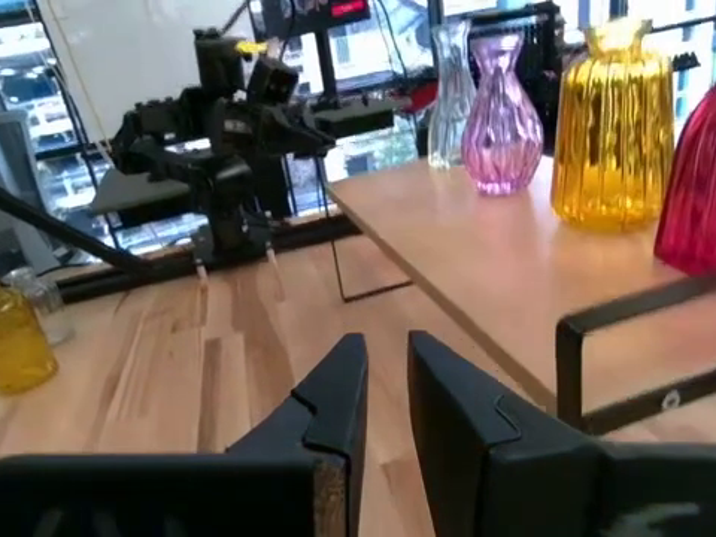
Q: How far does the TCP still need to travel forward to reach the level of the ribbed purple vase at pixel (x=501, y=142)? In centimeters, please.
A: ~27.7 cm
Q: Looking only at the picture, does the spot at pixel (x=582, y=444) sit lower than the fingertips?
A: yes
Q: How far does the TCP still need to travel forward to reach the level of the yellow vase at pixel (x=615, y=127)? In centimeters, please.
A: ~17.0 cm
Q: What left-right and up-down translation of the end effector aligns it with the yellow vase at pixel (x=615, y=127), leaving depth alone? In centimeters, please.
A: right: 13.5 cm; up: 3.7 cm
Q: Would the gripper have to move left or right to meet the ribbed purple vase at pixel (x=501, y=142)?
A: right
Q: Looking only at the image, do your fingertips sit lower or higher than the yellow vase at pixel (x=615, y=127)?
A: lower
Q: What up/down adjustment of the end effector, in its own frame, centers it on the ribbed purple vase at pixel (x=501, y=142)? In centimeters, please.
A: up: 1.8 cm
